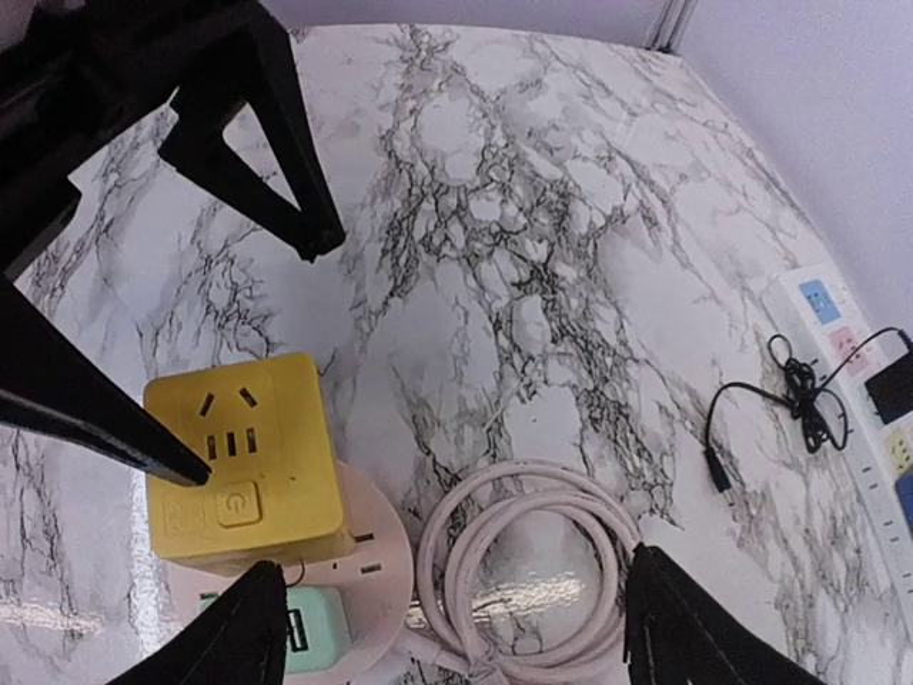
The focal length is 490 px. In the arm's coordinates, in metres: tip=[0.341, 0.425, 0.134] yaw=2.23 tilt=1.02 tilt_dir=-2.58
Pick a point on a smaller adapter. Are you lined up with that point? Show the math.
Smaller adapter: at (251, 417)
Spot straight below the gripper: (413, 600)
Offset right in the image ≈ -0.055 m
Offset up in the image ≈ 0.049 m
Image right, in the arm's axes = (cos(yaw), sin(yaw)) = (cos(2.23), sin(2.23)) = (-0.612, 0.790)
Image up, in the arm's axes = (-sin(yaw), cos(yaw)) = (-0.790, -0.612)
Move = offset right × image right + offset up × image up = -0.055 × (-0.612, 0.790) + 0.049 × (-0.790, -0.612) = (-0.005, -0.073) m
Goal = tip + move = (0.341, 0.425) + (-0.005, -0.073) = (0.336, 0.352) m
Length of the move = √((-0.005)² + (-0.073)²) = 0.073 m
Lined up (within 0.02 m)? 0.073 ≥ 0.02, so no
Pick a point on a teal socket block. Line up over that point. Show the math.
Teal socket block: at (318, 642)
Spot straight below the gripper: (413, 600)
Offset right in the image ≈ -0.031 m
Offset up in the image ≈ -0.016 m
Image right, in the arm's axes = (cos(yaw), sin(yaw)) = (cos(2.23), sin(2.23)) = (-0.612, 0.790)
Image up, in the arm's axes = (-sin(yaw), cos(yaw)) = (-0.790, -0.612)
Move = offset right × image right + offset up × image up = -0.031 × (-0.612, 0.790) + (-0.016) × (-0.790, -0.612) = (0.032, -0.015) m
Goal = tip + move = (0.341, 0.425) + (0.032, -0.015) = (0.373, 0.410) m
Length of the move = √(0.032² + (-0.015)²) = 0.035 m
Lined up already (within 0.02 m)? 0.035 ≥ 0.02, so no
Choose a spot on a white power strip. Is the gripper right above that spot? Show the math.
White power strip: at (813, 307)
Spot straight below the gripper: (413, 600)
Offset right in the image ≈ 0.274 m
Offset up in the image ≈ 0.159 m
Image right, in the arm's axes = (cos(yaw), sin(yaw)) = (cos(2.23), sin(2.23)) = (-0.612, 0.790)
Image up, in the arm's axes = (-sin(yaw), cos(yaw)) = (-0.790, -0.612)
Move = offset right × image right + offset up × image up = 0.274 × (-0.612, 0.790) + 0.159 × (-0.790, -0.612) = (-0.293, 0.119) m
Goal = tip + move = (0.341, 0.425) + (-0.293, 0.119) = (0.048, 0.544) m
Length of the move = √((-0.293)² + 0.119²) = 0.316 m
Lined up (within 0.02 m)? 0.316 ≥ 0.02, so no
